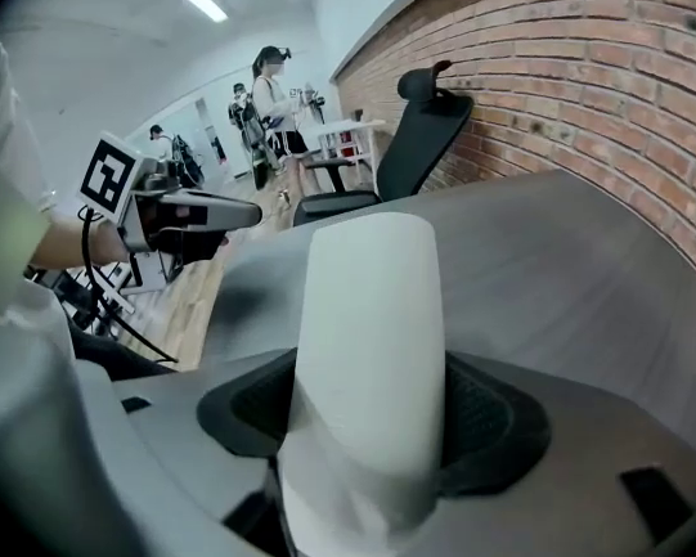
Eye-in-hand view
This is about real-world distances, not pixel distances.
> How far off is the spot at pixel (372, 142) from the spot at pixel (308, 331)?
I'd say 1537 millimetres.
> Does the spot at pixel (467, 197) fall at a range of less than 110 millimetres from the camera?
No
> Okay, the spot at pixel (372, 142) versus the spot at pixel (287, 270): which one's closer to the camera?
The spot at pixel (287, 270) is nearer the lens.
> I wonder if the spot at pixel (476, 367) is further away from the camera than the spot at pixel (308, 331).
No
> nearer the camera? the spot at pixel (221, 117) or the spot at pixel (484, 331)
I'd say the spot at pixel (484, 331).
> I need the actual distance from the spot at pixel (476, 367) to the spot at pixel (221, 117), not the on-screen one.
Close to 5318 millimetres.
